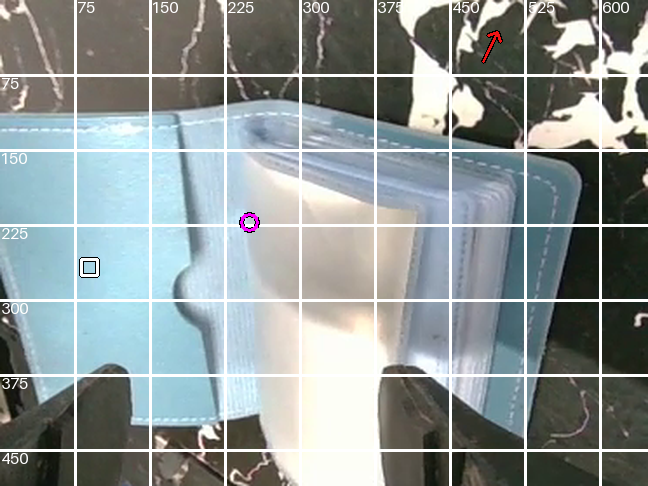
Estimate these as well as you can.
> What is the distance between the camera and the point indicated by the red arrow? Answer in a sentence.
From where the picture was taken, the point indicated by the red arrow is about 5.4 inches away.
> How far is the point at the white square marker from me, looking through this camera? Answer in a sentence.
The camera depth at the point at the white square marker is 7.4 inches.
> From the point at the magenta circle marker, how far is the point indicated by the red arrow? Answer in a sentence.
The real-world distance between the point at the magenta circle marker and the point indicated by the red arrow is approximately 2.7 inches.
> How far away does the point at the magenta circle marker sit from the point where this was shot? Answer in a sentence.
In camera coordinates, the point at the magenta circle marker has a depth of 6.6 inches.
